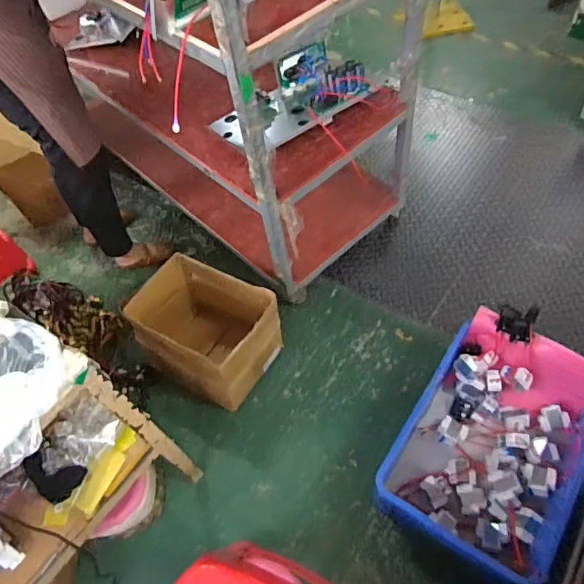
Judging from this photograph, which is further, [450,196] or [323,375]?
[450,196]

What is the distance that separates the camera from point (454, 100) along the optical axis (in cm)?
237.8

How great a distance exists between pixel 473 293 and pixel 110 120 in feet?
5.168

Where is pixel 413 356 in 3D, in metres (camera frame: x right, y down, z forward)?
(0.405, 0.220, 1.555)

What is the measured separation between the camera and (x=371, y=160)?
210.4 centimetres

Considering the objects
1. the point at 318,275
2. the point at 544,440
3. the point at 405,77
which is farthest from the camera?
the point at 318,275

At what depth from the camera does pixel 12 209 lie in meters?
2.201

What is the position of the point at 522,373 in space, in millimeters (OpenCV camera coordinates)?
(671, 241, 1356)

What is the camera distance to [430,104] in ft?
7.997

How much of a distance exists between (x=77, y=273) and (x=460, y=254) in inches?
59.46

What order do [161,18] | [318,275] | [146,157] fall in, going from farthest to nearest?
1. [146,157]
2. [318,275]
3. [161,18]

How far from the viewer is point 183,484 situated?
137.3cm

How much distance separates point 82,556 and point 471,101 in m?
2.446

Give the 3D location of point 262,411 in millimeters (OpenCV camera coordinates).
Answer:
(-96, 390, 1496)

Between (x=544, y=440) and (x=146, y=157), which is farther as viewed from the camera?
(x=146, y=157)

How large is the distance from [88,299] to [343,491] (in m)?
1.150

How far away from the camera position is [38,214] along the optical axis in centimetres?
215.8

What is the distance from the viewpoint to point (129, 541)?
1.267m

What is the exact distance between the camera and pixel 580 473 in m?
1.165

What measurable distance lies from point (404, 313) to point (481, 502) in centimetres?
66.9

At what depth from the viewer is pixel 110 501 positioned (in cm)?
105.3

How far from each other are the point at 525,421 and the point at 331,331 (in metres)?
0.669

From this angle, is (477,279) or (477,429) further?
(477,279)
